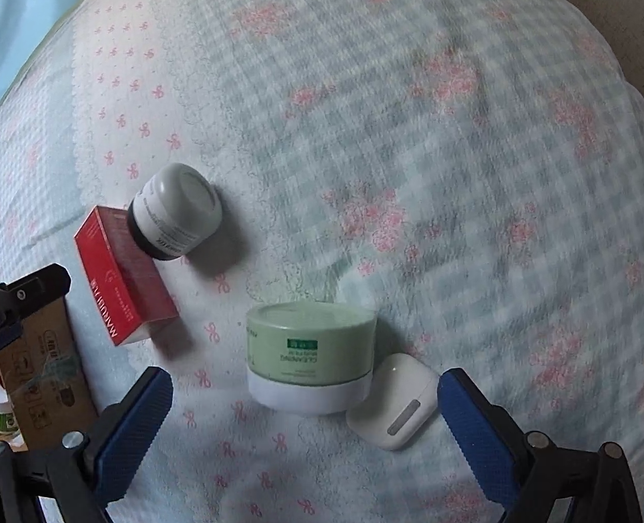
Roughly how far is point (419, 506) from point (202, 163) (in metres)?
0.287

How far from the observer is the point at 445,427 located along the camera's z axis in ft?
0.533

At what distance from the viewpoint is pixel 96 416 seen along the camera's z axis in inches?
9.45

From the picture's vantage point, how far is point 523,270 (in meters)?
0.156

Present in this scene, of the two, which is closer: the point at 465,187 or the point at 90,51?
the point at 465,187

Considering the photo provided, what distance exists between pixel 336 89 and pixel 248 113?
0.063 metres

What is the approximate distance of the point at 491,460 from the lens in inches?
2.59

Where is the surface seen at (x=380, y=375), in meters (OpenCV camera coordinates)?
(0.033, 0.063, 0.167)

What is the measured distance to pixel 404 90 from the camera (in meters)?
0.175

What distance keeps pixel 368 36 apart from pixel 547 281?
19.5 centimetres

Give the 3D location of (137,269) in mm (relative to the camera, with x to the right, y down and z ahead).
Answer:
(-132, 4, 201)

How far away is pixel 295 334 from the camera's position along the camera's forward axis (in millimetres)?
131

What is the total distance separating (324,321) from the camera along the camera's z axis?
14.5 cm

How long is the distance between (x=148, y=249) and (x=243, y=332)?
0.270ft

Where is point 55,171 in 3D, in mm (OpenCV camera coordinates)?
(-301, -110, 258)

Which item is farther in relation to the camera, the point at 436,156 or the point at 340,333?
the point at 436,156

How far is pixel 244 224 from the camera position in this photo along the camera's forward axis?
20.1 cm

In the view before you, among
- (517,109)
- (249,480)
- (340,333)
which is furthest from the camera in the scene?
(249,480)

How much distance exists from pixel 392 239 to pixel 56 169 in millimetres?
362

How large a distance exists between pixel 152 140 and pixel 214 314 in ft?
0.502

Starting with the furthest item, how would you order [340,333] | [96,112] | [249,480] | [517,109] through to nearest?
[96,112], [249,480], [517,109], [340,333]

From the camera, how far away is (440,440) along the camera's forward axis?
163 mm

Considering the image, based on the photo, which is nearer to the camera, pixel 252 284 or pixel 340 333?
pixel 340 333
